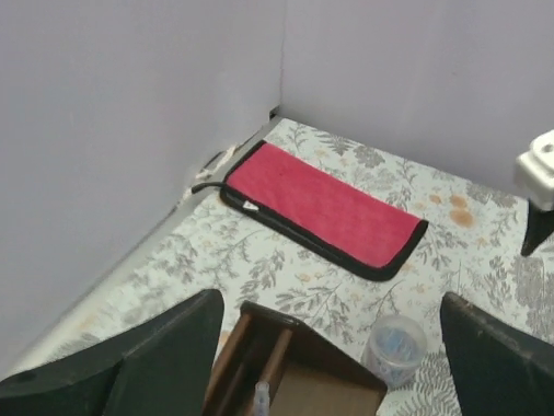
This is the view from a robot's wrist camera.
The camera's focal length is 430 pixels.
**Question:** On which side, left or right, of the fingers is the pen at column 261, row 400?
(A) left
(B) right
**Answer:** (A) left

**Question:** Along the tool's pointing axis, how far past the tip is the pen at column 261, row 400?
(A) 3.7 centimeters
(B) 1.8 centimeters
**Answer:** (B) 1.8 centimeters

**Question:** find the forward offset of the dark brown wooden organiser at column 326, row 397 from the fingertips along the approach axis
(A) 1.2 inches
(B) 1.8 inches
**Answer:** (B) 1.8 inches

